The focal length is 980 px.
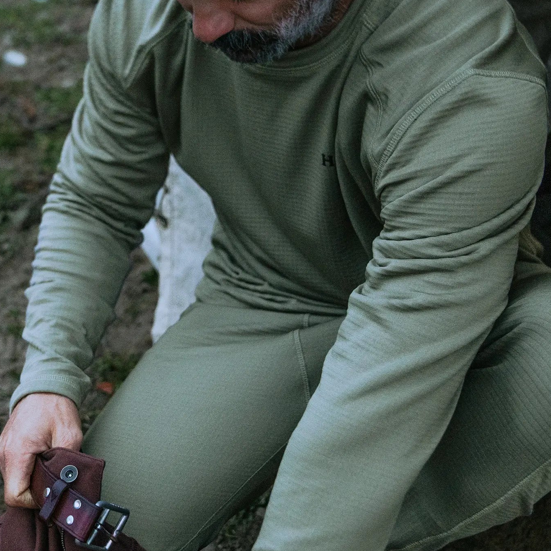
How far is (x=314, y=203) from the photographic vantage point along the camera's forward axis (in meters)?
1.96

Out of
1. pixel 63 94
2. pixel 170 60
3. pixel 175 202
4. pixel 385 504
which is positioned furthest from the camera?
pixel 63 94

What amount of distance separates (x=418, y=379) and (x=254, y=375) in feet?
1.81

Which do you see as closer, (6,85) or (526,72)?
(526,72)

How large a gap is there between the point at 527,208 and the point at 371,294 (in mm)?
316

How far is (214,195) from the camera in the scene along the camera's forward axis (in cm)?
217

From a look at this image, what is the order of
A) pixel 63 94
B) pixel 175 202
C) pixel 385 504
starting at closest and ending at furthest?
1. pixel 385 504
2. pixel 175 202
3. pixel 63 94

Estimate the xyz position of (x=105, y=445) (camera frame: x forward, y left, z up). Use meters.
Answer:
(2.04, 0.35, -0.34)

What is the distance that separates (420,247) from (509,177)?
19 centimetres

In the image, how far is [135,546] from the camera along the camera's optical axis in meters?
1.84

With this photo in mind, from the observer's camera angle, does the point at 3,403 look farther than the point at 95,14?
Yes

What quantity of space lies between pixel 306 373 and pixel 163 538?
435 mm

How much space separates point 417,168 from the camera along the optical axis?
5.40 feet

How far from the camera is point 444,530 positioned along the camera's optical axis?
6.08 feet

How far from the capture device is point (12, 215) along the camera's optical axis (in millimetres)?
3502

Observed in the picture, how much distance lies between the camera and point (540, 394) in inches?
67.9

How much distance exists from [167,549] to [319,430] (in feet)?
1.80

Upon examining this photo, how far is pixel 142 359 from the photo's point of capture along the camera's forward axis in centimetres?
223

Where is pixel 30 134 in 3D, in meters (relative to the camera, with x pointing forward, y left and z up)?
(3.87, 0.98, 0.56)

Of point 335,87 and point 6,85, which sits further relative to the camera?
point 6,85

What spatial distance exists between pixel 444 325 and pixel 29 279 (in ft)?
6.12

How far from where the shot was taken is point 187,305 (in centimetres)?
289

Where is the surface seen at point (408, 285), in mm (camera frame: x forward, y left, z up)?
(1647, -222, -16)
